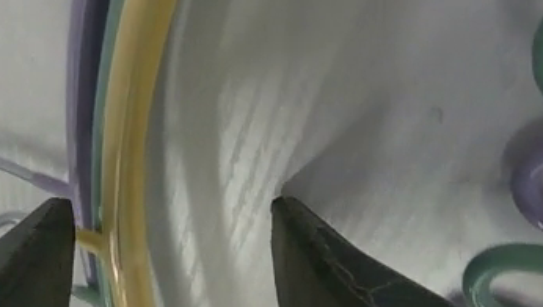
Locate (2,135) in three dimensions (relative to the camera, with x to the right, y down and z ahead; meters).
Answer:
(-0.073, -0.005, 0.176)

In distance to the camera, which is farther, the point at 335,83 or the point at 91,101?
the point at 91,101

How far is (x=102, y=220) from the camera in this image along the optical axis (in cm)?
14.5

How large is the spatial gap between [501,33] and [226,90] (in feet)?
0.17

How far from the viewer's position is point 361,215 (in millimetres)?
145

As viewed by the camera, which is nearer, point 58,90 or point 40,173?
point 58,90

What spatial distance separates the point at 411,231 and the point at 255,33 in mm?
52

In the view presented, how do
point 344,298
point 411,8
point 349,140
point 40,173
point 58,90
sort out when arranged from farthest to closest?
point 40,173
point 58,90
point 349,140
point 411,8
point 344,298

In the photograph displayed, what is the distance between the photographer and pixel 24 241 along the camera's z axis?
0.11m

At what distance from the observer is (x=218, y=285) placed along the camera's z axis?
7.06 inches

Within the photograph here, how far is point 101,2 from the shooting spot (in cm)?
13.3

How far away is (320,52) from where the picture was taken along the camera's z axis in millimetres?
125

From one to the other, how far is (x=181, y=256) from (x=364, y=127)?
0.228 ft

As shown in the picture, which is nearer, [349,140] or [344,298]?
[344,298]

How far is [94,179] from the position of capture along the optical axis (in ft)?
0.46

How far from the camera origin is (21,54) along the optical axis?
15.4 centimetres

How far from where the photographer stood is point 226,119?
5.64 inches

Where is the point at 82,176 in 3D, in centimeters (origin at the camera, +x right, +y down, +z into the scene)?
(-4.4, 0.5, 15.5)

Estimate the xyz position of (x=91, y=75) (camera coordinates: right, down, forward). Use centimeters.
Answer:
(-4.0, -1.7, 14.6)

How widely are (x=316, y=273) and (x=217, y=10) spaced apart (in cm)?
5.3

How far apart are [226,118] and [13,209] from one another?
89 mm

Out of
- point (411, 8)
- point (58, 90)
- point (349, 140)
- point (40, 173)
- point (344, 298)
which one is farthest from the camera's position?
point (40, 173)

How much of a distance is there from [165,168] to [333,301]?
0.08 m
